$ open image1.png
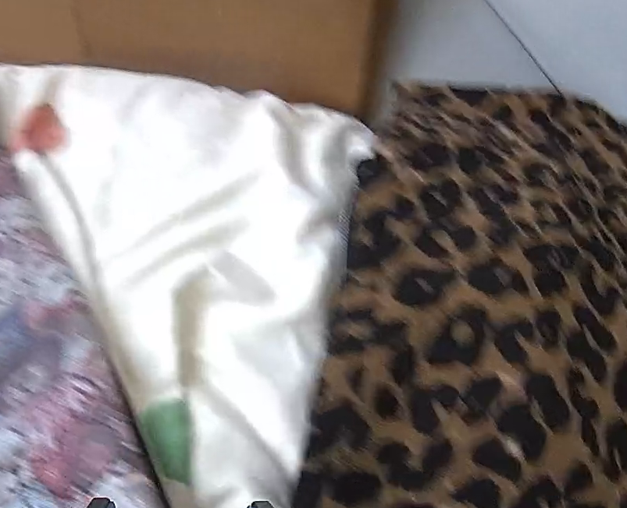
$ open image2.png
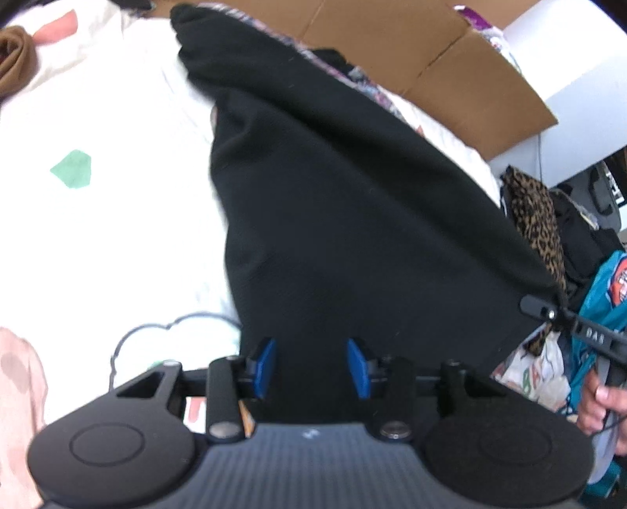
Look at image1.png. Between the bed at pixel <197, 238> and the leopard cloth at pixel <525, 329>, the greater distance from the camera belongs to the bed.
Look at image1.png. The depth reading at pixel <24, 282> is 10.2 in.
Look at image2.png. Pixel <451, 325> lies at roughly 8.4 in from the camera.
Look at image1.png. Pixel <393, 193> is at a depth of 10.1 in.
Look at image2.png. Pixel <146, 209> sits 7.8 in from the camera.
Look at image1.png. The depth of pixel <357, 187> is 10.3 in.
